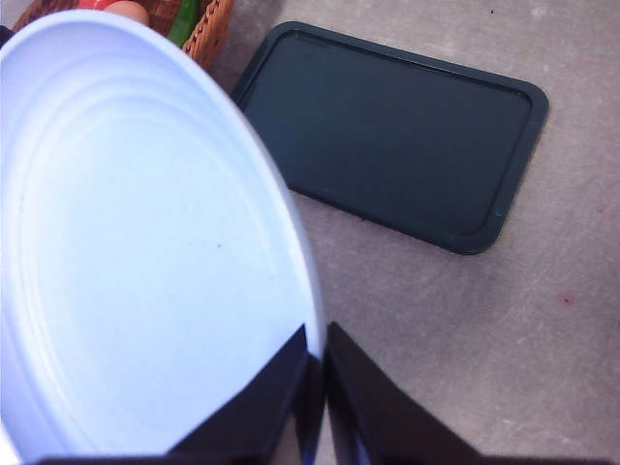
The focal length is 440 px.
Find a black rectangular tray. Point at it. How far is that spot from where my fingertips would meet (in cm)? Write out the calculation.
Where the fingertips would meet: pixel (321, 336), depth ~ 12.3 cm
Black rectangular tray: pixel (414, 142), depth ~ 37.2 cm
Ahead = object depth - fingertip depth = 37.2 - 12.3 = 24.9 cm
Right of the fingertips ~ 8.1 cm
Down from the fingertips ~ -10.5 cm
Distance = sqrt(ahead**2 + right**2 + down**2) = sqrt(24.9**2 + 8.1**2 + (-10.5)**2) = 28.2 cm
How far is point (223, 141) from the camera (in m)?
0.141
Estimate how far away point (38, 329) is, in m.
0.207
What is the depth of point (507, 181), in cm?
34.7
